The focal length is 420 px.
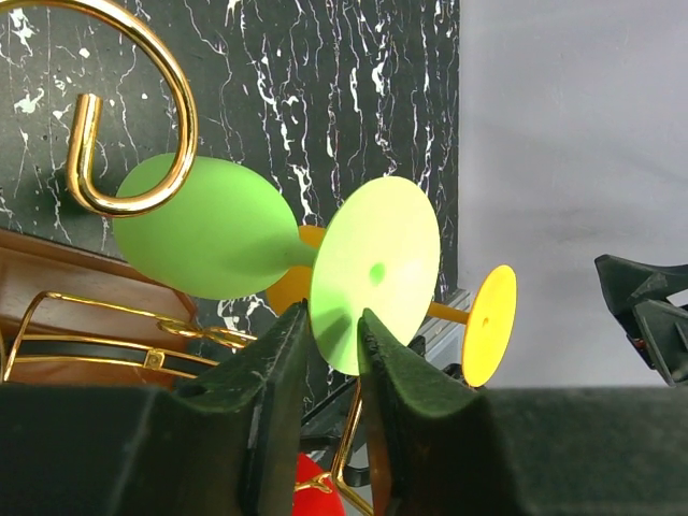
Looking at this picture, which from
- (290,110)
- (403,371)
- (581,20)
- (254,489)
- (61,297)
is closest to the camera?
(254,489)

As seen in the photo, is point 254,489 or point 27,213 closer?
point 254,489

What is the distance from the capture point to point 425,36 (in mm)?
619

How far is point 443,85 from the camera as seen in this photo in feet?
2.242

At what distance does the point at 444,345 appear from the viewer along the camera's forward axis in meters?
0.873

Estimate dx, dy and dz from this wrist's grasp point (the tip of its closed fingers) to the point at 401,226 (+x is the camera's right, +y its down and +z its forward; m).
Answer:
(0.026, -0.032, 0.007)

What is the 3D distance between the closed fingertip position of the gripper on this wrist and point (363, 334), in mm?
36

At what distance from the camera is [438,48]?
2.139 ft

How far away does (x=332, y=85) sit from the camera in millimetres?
495

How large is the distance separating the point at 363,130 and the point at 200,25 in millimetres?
247

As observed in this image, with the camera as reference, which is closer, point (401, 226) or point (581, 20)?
point (401, 226)

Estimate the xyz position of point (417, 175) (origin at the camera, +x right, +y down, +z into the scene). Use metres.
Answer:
(0.129, -0.136, 0.672)

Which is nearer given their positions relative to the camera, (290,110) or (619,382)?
(290,110)

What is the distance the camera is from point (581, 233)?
0.704m

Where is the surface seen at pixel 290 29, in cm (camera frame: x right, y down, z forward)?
(-4.7, -24.0, 43.3)

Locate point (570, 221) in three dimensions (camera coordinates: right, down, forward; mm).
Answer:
(397, -66, 709)

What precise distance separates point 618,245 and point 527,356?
11.55 inches

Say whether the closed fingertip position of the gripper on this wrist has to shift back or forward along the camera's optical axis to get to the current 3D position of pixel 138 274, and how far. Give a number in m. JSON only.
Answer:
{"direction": "forward", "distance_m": 0.191}

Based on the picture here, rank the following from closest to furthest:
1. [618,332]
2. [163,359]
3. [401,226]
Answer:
[401,226], [163,359], [618,332]

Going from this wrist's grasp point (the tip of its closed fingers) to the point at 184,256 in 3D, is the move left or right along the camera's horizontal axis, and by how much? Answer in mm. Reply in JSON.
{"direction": "left", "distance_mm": 69}

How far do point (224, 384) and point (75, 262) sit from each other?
282mm

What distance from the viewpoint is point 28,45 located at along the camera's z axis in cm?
27.5

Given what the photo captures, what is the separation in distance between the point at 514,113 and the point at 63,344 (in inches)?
27.99

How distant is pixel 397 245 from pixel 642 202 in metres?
0.653

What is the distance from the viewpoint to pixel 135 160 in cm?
34.0

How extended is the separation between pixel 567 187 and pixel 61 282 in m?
0.714

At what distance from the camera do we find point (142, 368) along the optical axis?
13.39 inches
